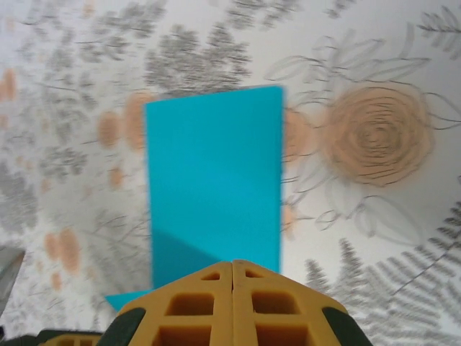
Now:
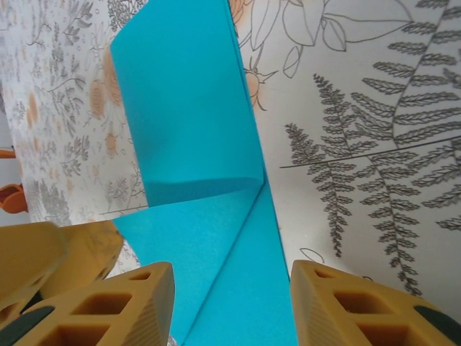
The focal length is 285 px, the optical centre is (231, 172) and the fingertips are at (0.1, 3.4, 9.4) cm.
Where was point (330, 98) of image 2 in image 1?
[349, 260]
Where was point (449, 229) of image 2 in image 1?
out of view
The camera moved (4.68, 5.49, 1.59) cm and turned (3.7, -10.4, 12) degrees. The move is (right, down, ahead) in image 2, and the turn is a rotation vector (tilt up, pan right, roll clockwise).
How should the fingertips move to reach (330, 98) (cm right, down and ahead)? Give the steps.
Same point in image 1: (349, 260)
Lens distortion: small
With the camera's turn undone = (349, 260) rotated by (-3.7, 10.4, -12) degrees = (439, 255)
Parallax in y = 255 − 98 = 157 px
Pixels from centre = 255 − 172 = 83 px
Depth = (focal length × move down − pixels from centre × move ahead) / parallax = (285 × 5.49 − 83 × 1.59) / 157 = (1564.65 − 131.97) / 157 = 1432.68 / 157 = 9.1 cm
Right of the camera = (x − centre x) × depth / focal length = (330 − 231) × 9.1 / 285 = 3.2 cm
Down from the camera = (y − centre y) × depth / focal length = (98 − 172) × 9.1 / 285 = -2.4 cm
Offset = (right, down, depth) − fingertips = (3.2, -2.4, 9.1) − (0.1, 3.4, 9.4) = (3.1, -5.8, -0.3) cm
Would closing now pinch that exact spot? no
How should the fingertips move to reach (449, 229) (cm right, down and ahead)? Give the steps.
Same point in image 1: out of view, so can't triangulate
Depth ≈ 7.4 cm
Right of the camera = (x − centre x) × depth / focal length = (449 − 231) × 7.4 / 285 = 5.7 cm
Down from the camera = (y − centre y) × depth / focal length = (229 − 172) × 7.4 / 285 = 1.5 cm
Offset = (right, down, depth) − fingertips = (5.7, 1.5, 7.4) − (0.1, 3.4, 9.4) = (5.6, -1.9, -2.0) cm
Would closing now pinch that exact spot? no
